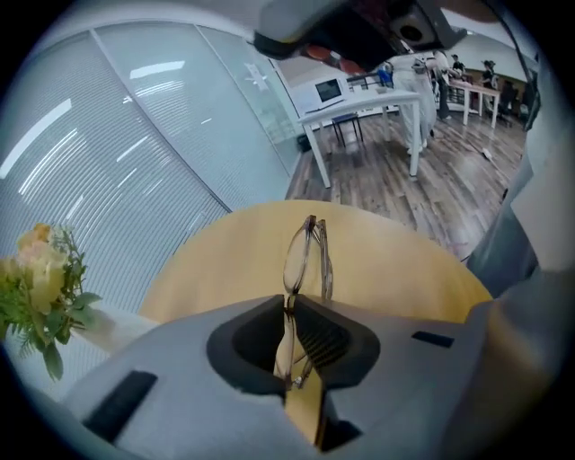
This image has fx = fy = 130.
Question: Looking at this photo, what's the depth of point x=236, y=143?
Answer: It's roughly 103 centimetres from the lens.

Question: distance from camera to point x=296, y=137?
Answer: It's about 218 centimetres away.

Question: From this vantage point, how far off is point x=331, y=128?
Answer: It's about 261 centimetres away.

Question: How much is the distance from point x=257, y=131 to point x=296, y=137?
Answer: It's about 118 centimetres.

